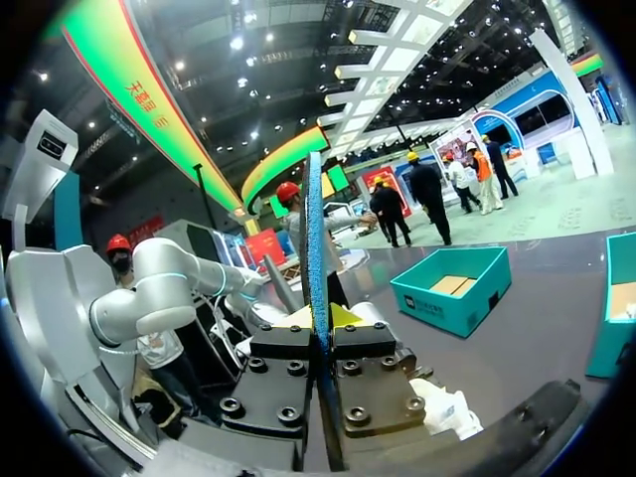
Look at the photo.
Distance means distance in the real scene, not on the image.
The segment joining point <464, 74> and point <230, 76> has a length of 9.22 metres.
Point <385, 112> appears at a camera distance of 7.98 metres.
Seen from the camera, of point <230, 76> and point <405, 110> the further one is point <405, 110>.
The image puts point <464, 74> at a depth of 5.72 metres.
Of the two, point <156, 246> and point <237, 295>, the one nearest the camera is point <156, 246>.
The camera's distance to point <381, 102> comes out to 6.95 metres.
